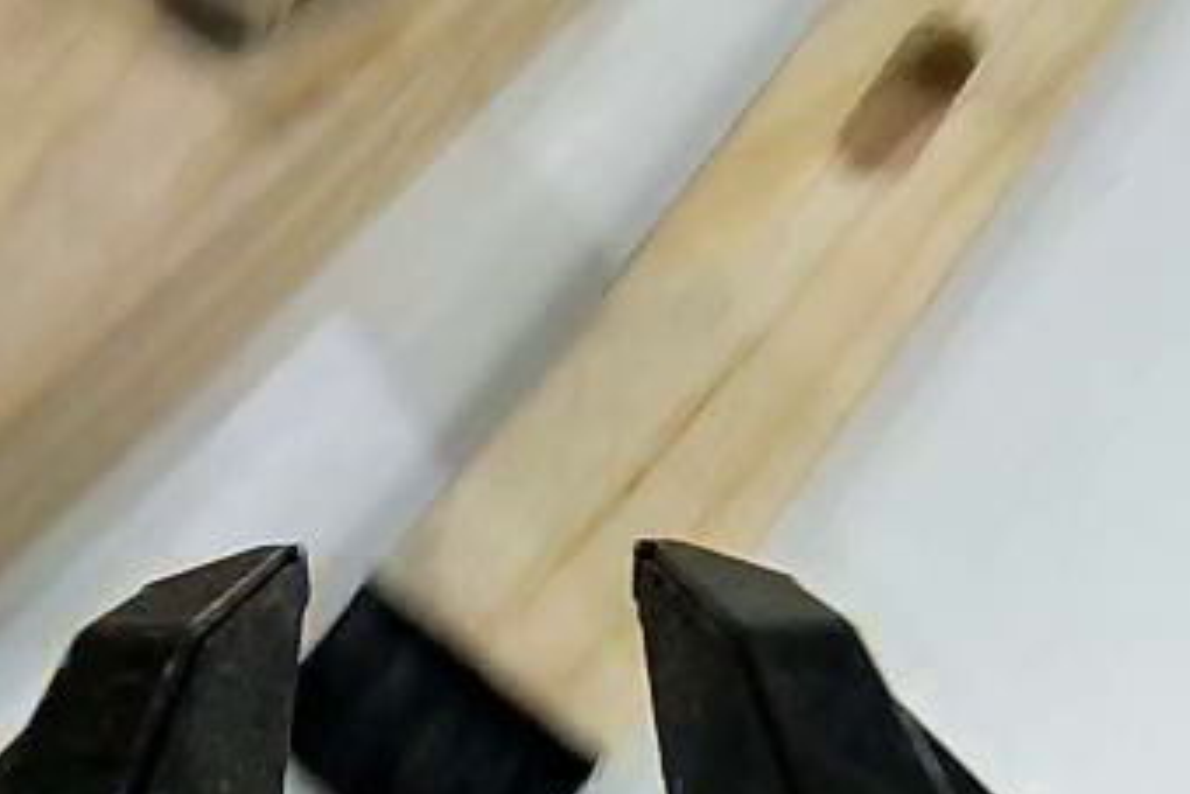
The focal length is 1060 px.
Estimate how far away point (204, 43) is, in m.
0.148
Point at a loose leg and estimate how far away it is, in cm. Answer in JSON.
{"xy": [841, 274], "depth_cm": 14.6}
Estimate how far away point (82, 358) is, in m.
0.136
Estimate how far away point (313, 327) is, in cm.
15.8
